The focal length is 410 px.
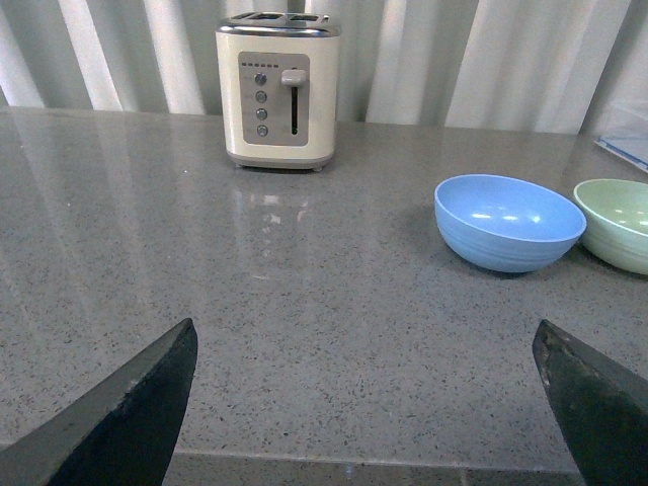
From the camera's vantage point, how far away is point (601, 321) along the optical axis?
0.328 m

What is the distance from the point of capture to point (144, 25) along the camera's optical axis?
2.378 ft

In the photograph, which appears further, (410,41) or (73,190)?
(410,41)

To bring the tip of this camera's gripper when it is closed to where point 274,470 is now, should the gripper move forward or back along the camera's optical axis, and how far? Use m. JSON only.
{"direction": "forward", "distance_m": 0.116}

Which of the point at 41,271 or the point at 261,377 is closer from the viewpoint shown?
the point at 261,377

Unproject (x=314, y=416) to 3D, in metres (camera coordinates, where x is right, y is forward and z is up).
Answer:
(-0.006, 0.244, -0.102)

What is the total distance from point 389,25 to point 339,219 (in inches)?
17.19

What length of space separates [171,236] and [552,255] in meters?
0.356

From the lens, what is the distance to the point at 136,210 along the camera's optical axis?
1.502ft

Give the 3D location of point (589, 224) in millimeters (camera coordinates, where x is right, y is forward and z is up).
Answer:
(252, 380, 24)

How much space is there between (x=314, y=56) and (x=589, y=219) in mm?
340

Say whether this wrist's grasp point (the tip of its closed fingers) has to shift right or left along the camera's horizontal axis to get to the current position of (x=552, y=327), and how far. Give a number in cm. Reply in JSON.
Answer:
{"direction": "right", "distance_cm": 4.6}

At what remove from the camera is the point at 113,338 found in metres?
0.290

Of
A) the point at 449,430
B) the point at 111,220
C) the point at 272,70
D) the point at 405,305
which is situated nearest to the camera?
the point at 449,430

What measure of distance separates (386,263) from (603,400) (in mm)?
307

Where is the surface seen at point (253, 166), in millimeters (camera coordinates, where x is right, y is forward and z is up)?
(-95, 551, 112)

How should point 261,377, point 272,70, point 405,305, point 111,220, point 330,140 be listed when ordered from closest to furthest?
point 261,377 → point 405,305 → point 111,220 → point 272,70 → point 330,140

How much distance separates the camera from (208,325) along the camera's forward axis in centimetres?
30.5

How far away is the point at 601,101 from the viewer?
0.772m

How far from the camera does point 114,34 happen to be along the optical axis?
2.383 feet

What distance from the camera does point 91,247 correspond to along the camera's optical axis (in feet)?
1.278

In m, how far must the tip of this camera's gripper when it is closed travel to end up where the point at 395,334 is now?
0.212

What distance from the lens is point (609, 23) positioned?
2.257 feet

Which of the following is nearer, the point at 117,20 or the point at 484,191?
the point at 484,191

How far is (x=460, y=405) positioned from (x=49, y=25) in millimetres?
906

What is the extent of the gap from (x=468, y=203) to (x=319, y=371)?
26.3cm

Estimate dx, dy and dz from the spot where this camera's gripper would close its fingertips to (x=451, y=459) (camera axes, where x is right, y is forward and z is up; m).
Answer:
(0.063, 0.123, -0.096)
